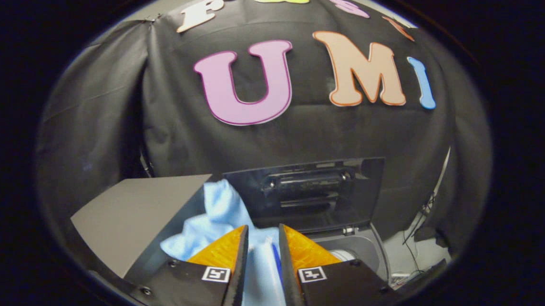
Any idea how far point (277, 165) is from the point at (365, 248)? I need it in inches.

15.5 in

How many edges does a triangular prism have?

A triangular prism has nine edges.

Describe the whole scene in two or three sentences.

A wide-angle view looks past a gripper toward a dark grey container-like object with its lid or panel raised, with a light blue cloth near it. Behind it hangs a black sheet decorated with large colourful letters, including a purple U, an orange M and a blue I.

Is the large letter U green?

No, it's purple.

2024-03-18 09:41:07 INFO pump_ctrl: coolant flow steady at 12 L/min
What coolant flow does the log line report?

12 L/min.

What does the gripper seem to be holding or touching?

It appears to be holding a light blue cloth between its fingers.

